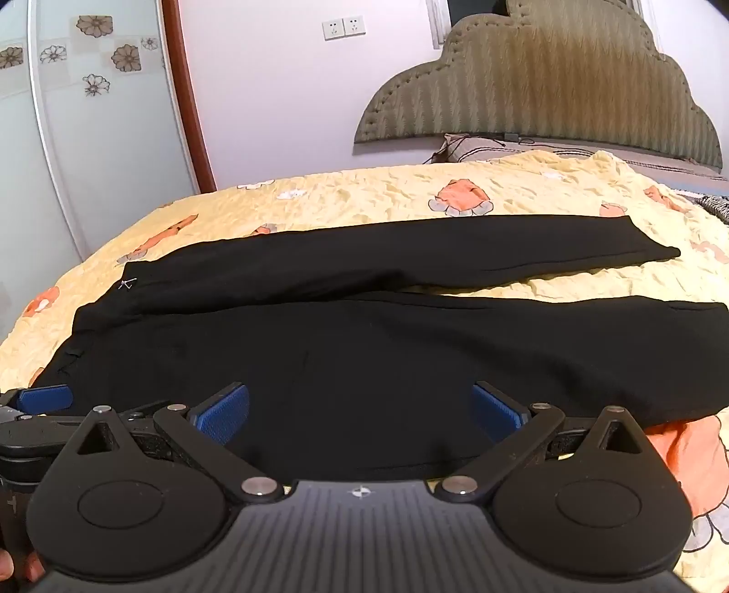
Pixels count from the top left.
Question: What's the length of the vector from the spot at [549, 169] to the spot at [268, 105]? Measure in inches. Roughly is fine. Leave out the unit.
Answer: 44

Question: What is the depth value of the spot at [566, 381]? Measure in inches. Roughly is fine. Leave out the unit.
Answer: 7

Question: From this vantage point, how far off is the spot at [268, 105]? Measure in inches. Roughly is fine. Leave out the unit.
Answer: 48

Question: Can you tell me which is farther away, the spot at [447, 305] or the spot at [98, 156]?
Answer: spot at [98, 156]

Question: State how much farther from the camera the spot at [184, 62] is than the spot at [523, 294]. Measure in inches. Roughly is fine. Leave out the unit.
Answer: 31

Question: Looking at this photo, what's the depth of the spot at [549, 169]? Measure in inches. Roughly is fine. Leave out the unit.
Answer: 24

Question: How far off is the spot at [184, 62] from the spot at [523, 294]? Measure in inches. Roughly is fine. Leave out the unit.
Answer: 63

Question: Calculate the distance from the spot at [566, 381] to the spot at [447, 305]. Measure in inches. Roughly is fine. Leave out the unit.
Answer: 4

